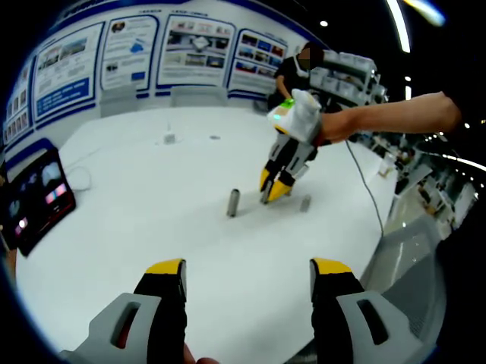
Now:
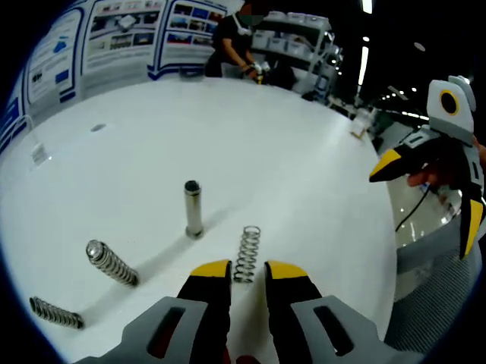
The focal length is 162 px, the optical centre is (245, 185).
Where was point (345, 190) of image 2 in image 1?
[354, 199]
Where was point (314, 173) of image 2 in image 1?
[338, 188]
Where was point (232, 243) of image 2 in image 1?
[300, 200]
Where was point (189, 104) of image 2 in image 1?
[270, 137]
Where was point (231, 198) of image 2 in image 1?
[300, 187]
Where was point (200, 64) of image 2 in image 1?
[263, 94]
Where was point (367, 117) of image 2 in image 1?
[391, 159]
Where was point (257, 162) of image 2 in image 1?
[311, 177]
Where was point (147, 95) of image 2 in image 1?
[237, 121]
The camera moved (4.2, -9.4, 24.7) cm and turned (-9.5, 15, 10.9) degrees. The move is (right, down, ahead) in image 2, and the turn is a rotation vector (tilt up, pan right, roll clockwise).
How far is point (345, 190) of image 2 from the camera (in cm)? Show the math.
Match in image 1: (354, 199)
Lens distortion: too large to triangulate
Depth ≈ 24.1 cm
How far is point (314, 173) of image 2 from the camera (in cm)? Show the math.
Match in image 1: (338, 188)
Lens distortion: too large to triangulate
Depth ≈ 25.6 cm
